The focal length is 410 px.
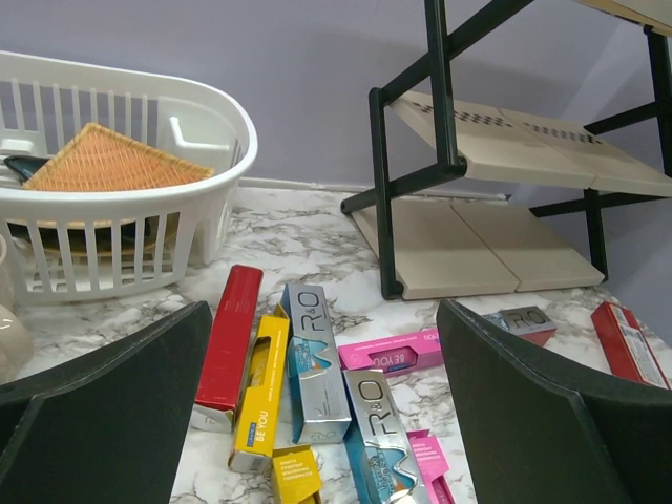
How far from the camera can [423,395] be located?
0.49m

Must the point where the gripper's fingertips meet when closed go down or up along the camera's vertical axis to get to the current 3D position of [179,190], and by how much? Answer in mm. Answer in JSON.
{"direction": "up", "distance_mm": 83}

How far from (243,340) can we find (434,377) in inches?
9.77

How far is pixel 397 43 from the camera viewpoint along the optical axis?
0.70 m

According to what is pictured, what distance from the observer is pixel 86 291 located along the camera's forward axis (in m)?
0.44

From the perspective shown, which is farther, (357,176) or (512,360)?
(357,176)

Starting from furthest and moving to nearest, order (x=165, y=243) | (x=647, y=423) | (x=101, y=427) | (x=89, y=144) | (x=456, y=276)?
1. (x=456, y=276)
2. (x=89, y=144)
3. (x=165, y=243)
4. (x=101, y=427)
5. (x=647, y=423)

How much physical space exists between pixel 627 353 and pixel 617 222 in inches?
14.15

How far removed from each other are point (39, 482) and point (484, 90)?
0.91m

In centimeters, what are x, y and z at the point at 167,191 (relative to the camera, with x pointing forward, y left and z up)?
(38.7, 16.2, 6.2)

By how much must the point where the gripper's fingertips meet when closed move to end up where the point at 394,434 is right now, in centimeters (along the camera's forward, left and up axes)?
(24.6, -6.0, -15.2)

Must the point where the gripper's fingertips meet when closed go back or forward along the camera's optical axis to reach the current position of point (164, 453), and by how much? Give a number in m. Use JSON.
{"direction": "back", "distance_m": 0.039}

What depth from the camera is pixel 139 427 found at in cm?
9.7

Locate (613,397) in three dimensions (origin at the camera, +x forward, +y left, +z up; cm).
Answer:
(6.0, -4.1, -2.1)

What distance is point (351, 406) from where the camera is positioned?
1.348ft

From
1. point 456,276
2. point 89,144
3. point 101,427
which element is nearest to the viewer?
point 101,427

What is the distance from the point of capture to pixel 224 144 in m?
0.62

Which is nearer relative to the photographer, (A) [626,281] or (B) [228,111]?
(B) [228,111]

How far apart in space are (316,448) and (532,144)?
52.8 centimetres

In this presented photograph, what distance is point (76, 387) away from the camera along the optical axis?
75 millimetres

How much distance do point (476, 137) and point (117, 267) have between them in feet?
1.57

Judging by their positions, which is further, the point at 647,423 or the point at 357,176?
the point at 357,176

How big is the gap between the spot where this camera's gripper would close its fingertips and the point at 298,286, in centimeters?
37.1

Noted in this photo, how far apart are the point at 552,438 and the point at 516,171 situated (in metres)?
0.49

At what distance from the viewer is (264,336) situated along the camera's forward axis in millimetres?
445

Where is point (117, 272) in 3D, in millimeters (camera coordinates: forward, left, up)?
(434, 235, -16)

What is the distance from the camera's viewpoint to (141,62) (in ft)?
1.96
